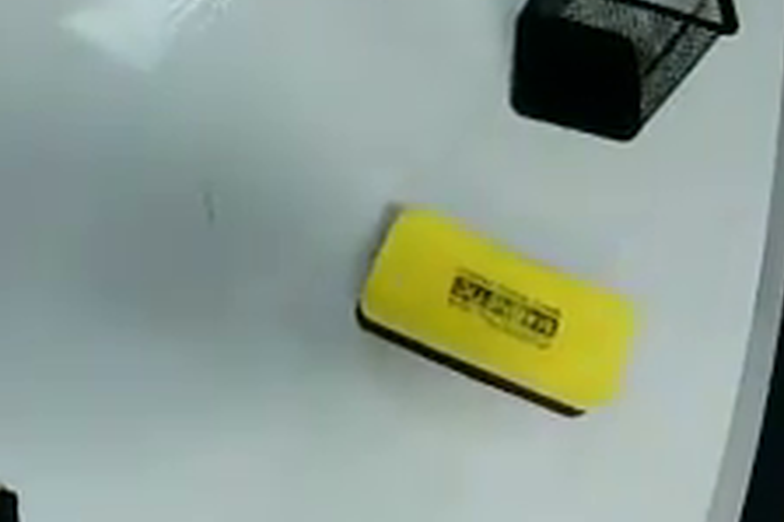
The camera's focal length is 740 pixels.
[request] Is the yellow eraser at [512, 324] small enough across to fit a 3.4 centimeters opening?
[reply] No
[request] Find the distance between the yellow eraser at [512, 324] and the camera. (in centimetres) Just the number.
[reply] 29.0
[request] How much does the yellow eraser at [512, 324] measure along its longest side, in centimetres? Just the number.
[reply] 11.0
